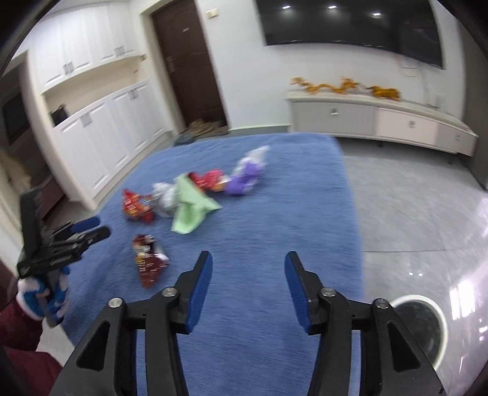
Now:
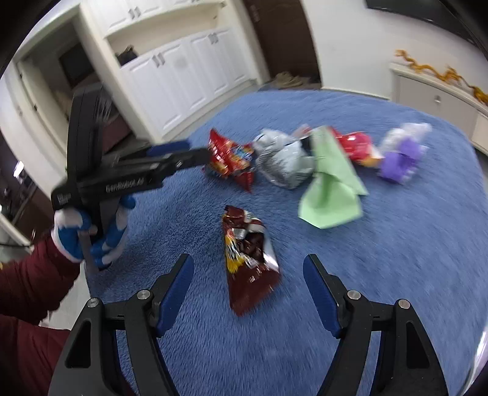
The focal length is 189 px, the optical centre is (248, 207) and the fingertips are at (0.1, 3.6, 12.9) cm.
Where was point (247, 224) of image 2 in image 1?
[147, 240]
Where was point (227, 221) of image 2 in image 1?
[136, 243]
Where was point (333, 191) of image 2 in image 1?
[191, 211]
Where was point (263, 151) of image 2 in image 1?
[155, 197]
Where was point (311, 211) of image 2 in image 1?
[183, 226]
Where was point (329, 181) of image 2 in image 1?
[189, 206]
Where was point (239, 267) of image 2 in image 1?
[146, 269]
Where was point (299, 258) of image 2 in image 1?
[179, 254]
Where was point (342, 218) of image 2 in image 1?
[195, 225]
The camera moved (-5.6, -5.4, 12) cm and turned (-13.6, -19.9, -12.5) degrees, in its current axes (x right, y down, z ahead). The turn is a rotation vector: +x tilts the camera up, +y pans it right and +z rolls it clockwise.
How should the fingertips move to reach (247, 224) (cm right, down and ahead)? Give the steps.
Match in image 1: (147, 240)
Lens distortion: large, but it mostly cancels out here
Corrected for the turn = (147, 240) rotated by (13.6, 19.9, 12.5) degrees = (221, 180)
Shift in y = 180 − 224 = -44 px
Pixels from centre = 180 − 207 = -27 px
Depth = (focal length × move down − pixels from centre × move ahead) / shift = (189 × (-5.4) − (-27) × 12) / (-44) = (-1020.6 − (-324)) / (-44) = -696.6 / (-44) = 15.8 cm
Right of the camera = (x − centre x) × depth / focal length = (247 − 248) × 15.8 / 189 = -0.1 cm
Down from the camera = (y − centre y) × depth / focal length = (224 − 207) × 15.8 / 189 = 1.4 cm
From the fingertips = (right, down, depth) − fingertips = (-0.1, 1.4, 15.8) − (0.1, 3.6, 12.9) = (-0.2, -2.2, 2.9) cm
Between the fingers? no
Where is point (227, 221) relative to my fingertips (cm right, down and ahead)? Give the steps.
Match in image 1: (136, 243)
Lens distortion: large, but it mostly cancels out here
Corrected for the turn = (136, 243) rotated by (13.6, 19.9, 12.5) degrees = (212, 181)
Shift in y = 181 − 221 = -40 px
Pixels from centre = 181 − 207 = -26 px
Depth = (focal length × move down − pixels from centre × move ahead) / shift = (189 × (-5.4) − (-26) × 12) / (-40) = (-1020.6 − (-312)) / (-40) = -708.6 / (-40) = 17.7 cm
Right of the camera = (x − centre x) × depth / focal length = (227 − 248) × 17.7 / 189 = -2.0 cm
Down from the camera = (y − centre y) × depth / focal length = (221 − 207) × 17.7 / 189 = 1.3 cm
From the fingertips = (right, down, depth) − fingertips = (-2.0, 1.3, 17.7) − (0.1, 3.6, 12.9) = (-2.1, -2.3, 4.8) cm
Between the fingers? no
